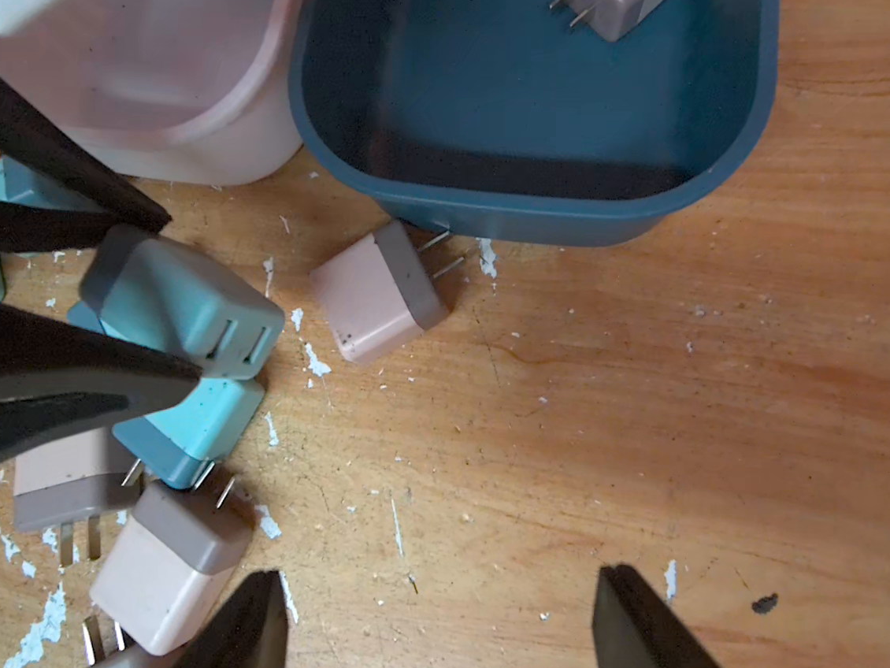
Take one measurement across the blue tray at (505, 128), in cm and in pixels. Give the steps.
Physical size ~ 16.5 cm
Opposite edges: (296, 39), (776, 39)
Size in the image = 776 - 296 = 480 px
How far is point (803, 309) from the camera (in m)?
0.212
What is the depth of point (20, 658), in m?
0.226
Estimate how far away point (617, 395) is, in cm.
21.5
